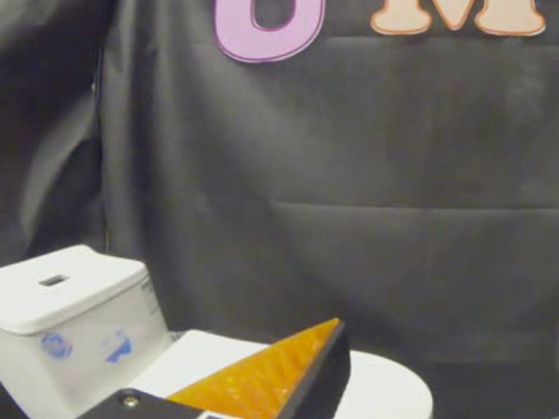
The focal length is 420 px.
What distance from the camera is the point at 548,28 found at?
2.112ft

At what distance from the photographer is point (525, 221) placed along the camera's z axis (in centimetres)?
71.9

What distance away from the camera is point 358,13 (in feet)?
2.487

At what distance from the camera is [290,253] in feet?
2.972

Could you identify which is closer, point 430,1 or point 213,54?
point 430,1

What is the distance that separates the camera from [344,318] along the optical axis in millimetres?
889

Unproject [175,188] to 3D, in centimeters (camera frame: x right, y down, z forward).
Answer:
(-25.1, -4.7, 97.7)

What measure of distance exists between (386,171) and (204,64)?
49.7 centimetres

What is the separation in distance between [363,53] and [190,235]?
59.9 cm

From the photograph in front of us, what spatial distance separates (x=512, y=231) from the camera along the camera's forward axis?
28.79 inches

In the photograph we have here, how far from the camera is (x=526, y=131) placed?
695mm

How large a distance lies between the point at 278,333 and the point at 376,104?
24.53 inches

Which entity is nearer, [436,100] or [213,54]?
[436,100]

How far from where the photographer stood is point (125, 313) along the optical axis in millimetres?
659

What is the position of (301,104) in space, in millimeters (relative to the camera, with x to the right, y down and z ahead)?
(38, -242, 839)

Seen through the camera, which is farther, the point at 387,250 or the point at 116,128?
the point at 116,128

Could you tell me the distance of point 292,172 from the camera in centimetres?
86.9

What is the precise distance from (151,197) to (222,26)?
0.475 meters

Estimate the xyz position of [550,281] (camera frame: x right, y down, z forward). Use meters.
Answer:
(0.534, 0.186, 0.718)

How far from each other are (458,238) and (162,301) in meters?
0.753

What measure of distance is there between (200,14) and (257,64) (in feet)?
0.746
